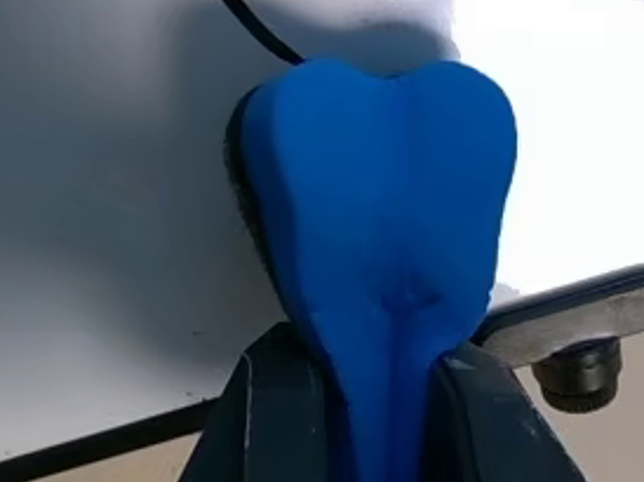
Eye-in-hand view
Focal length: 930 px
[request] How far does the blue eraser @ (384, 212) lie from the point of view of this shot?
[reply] 109 millimetres
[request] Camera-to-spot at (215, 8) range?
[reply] 130 millimetres
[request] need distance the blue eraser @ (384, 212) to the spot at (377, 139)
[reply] 9 millimetres
